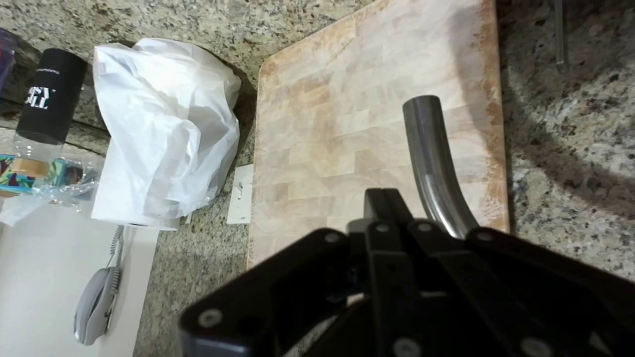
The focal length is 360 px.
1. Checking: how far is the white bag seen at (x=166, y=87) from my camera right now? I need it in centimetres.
58.3 cm
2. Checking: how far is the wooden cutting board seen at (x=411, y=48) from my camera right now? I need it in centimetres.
40.4 cm
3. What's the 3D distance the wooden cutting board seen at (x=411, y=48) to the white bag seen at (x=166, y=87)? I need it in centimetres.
39.0 cm
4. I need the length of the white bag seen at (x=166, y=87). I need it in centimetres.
31.7 cm
